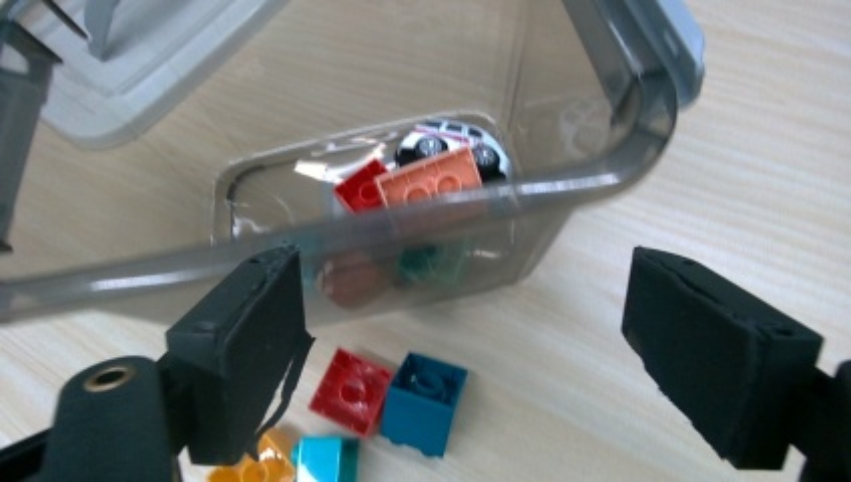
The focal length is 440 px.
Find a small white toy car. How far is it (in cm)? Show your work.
Location: (438, 135)
Edge pixels: (404, 139), (507, 157)
Span in pixels = √((507 − 404)² + (157 − 139)²) = 105 px
Physical span ≈ 5.5 cm
Depth = focal length × physical span / span in pixels = 440 × 5.5 / 105 = 23.0 cm
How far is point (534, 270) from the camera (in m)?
0.245
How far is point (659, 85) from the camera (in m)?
0.128
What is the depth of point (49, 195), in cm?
30.2
